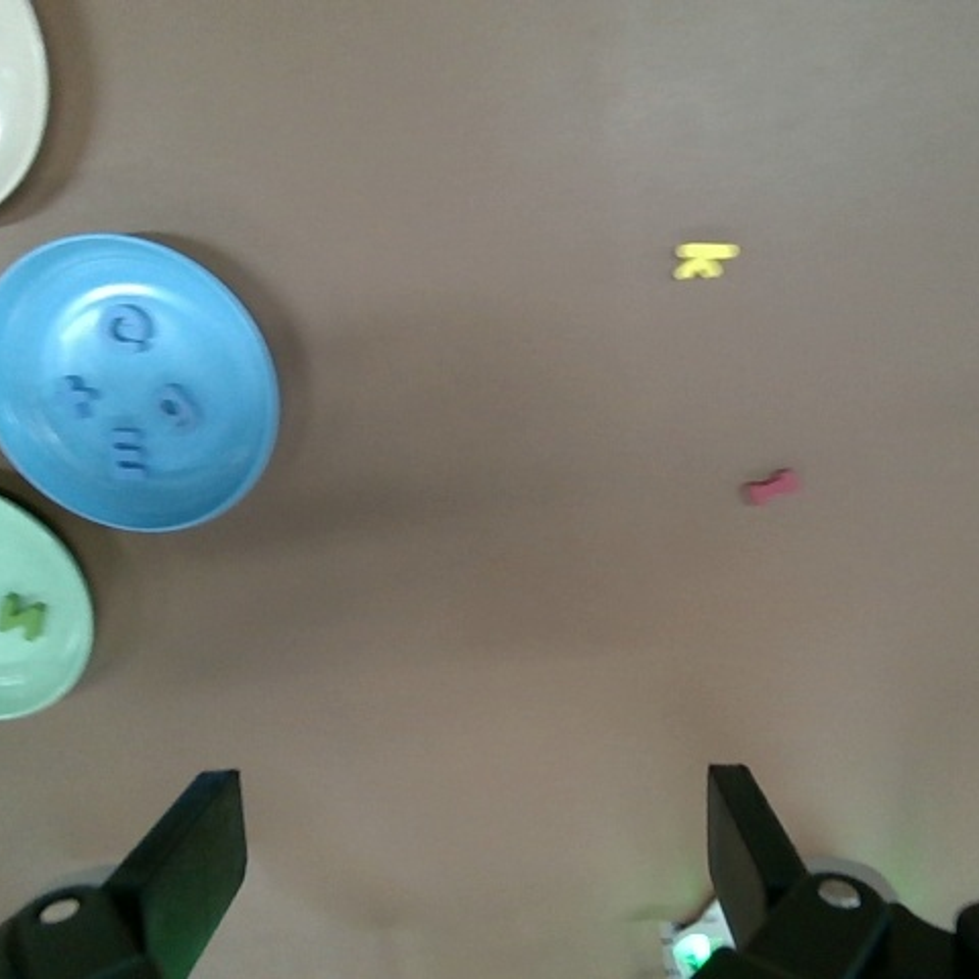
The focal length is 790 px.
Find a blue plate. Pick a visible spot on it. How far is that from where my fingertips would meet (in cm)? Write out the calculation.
Where the fingertips would meet: at (474, 780), depth ~ 16.4 cm
Blue plate: at (125, 382), depth ~ 53.5 cm
Forward = object depth - fingertip depth = 53.5 - 16.4 = 37.1 cm
Right of the fingertips ~ -26.2 cm
Down from the fingertips ~ -13.5 cm
Straight-line distance = sqrt(forward**2 + right**2 + down**2) = sqrt(37.1**2 + (-26.2)**2 + (-13.5)**2) = 47.4 cm
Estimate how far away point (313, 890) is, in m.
0.700
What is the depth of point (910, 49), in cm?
46.0
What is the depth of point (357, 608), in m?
0.598
